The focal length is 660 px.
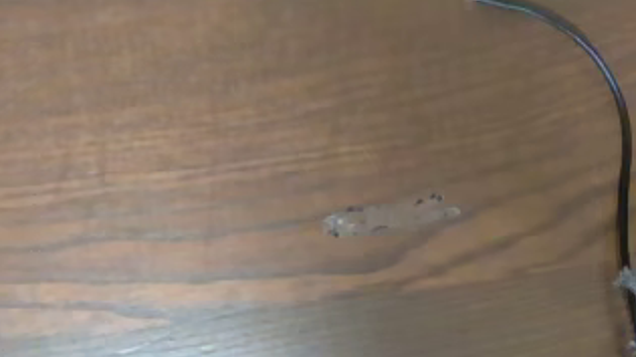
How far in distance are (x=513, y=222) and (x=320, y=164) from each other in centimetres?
12.3

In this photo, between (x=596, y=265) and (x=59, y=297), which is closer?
(x=59, y=297)

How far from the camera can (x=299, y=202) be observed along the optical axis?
0.395m

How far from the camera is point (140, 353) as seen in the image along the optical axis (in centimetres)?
38.5

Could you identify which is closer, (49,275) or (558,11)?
(49,275)

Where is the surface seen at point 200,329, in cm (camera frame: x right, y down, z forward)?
(-6.9, 8.9, 38.9)

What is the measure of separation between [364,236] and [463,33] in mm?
140

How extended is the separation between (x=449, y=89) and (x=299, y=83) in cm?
9.2

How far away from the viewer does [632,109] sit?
41.3 cm

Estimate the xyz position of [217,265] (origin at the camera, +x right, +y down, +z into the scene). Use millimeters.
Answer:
(-60, 51, 390)

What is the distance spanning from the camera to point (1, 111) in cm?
38.2

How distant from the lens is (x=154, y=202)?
1.274 feet

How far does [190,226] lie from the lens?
15.34 inches

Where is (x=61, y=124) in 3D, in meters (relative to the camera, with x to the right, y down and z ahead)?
(-0.153, -0.033, 0.385)

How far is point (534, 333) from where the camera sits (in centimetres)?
40.5

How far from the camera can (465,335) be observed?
15.81 inches

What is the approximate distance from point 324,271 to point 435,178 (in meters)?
0.088

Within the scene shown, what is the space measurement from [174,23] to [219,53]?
3.3 centimetres

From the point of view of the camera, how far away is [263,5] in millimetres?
397

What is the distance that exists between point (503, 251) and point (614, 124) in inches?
4.19
